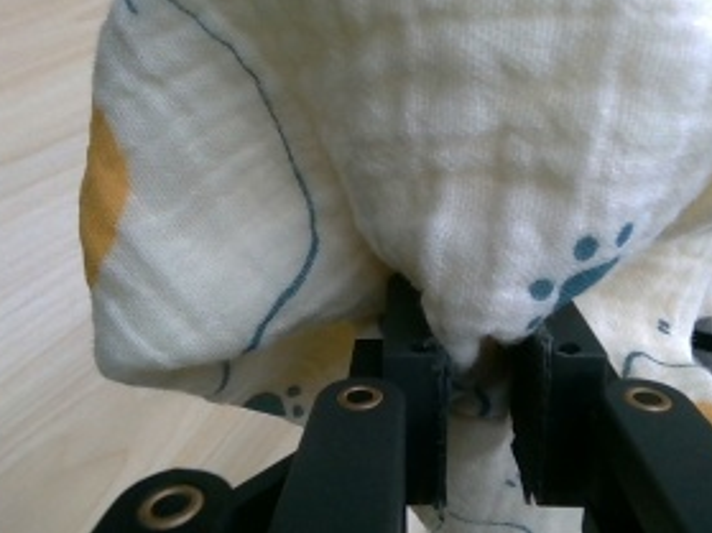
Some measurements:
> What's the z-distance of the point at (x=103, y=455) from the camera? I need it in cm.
24.3 cm.
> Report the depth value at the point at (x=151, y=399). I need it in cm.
26.1 cm.
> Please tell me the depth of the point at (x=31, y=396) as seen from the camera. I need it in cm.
24.2 cm.
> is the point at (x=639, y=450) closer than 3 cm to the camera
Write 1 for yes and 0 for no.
0
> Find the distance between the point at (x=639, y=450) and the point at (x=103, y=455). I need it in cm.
23.7 cm.
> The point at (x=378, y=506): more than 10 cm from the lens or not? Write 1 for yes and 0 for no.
0
